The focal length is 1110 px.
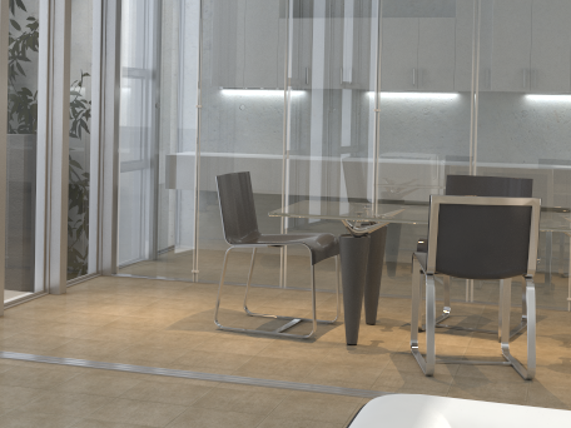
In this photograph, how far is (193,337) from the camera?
255 inches

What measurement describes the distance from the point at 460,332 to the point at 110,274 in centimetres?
290

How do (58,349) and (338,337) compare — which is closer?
(58,349)

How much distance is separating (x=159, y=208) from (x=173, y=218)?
13 centimetres

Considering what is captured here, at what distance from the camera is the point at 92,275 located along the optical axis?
8.46 m

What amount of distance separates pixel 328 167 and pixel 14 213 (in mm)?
2290

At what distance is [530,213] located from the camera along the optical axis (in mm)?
5670

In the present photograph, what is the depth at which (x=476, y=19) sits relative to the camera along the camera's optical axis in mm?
7751

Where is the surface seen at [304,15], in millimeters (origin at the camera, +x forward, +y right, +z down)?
(8027, 142, -1440)

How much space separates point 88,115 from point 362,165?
6.80 ft

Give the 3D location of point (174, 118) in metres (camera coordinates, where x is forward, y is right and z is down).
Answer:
(8.30, -0.83, -0.72)

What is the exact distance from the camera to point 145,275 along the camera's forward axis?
27.9 ft

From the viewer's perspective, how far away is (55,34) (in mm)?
7494

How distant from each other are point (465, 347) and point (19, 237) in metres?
2.93

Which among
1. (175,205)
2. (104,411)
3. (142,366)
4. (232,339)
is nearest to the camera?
(104,411)

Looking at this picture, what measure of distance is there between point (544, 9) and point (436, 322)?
226cm

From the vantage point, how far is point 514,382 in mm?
5730

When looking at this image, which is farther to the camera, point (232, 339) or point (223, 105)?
point (223, 105)

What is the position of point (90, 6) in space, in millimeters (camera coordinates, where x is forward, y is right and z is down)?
(8157, -1456, -1552)

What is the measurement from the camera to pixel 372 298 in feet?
22.9

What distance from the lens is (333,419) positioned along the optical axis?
493cm

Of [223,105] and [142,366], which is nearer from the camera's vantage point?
[142,366]

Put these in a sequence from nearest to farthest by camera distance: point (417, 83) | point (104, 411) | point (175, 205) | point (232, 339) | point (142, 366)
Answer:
point (104, 411)
point (142, 366)
point (232, 339)
point (417, 83)
point (175, 205)
